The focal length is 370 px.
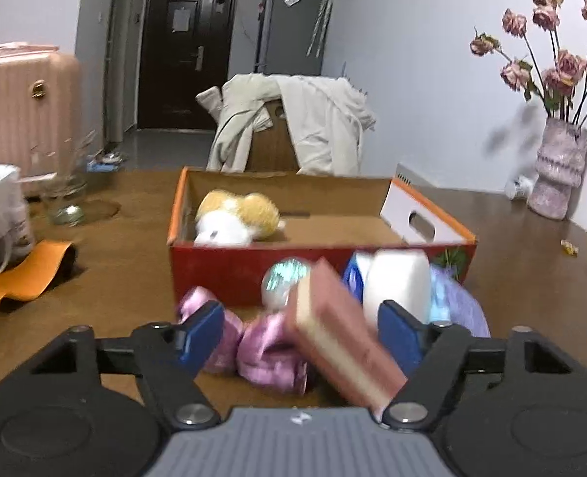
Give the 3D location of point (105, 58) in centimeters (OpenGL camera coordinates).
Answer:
(-183.0, 170.2, -287.7)

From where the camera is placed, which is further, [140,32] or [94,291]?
[140,32]

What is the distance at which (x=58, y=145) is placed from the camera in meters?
0.463

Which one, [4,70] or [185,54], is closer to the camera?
[4,70]

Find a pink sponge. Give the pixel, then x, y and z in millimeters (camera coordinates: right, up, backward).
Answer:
(343, 339), at (29, -60, -210)

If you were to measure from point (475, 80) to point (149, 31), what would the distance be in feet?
13.898

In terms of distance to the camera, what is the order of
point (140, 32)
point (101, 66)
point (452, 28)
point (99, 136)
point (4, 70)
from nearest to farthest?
1. point (4, 70)
2. point (452, 28)
3. point (101, 66)
4. point (99, 136)
5. point (140, 32)

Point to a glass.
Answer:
[67,194]

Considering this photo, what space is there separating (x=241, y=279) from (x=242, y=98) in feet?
3.167

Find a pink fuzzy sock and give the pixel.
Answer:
(263, 348)

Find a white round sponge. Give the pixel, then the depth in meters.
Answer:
(397,285), 0.215 meters

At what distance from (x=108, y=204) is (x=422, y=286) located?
18.95 inches

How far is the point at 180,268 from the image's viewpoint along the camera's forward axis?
1.020 ft

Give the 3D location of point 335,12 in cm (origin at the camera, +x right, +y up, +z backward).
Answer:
(33.0, 180.4, -253.0)

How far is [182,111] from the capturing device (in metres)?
4.410

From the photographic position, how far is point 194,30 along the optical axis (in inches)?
156.20

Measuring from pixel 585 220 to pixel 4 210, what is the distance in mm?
1174

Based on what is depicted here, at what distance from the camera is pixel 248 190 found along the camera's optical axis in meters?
0.528

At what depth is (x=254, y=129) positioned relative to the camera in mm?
1175

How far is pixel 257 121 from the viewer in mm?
1170

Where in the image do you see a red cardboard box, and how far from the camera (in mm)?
(226, 270), 321 mm

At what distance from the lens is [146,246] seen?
0.429m
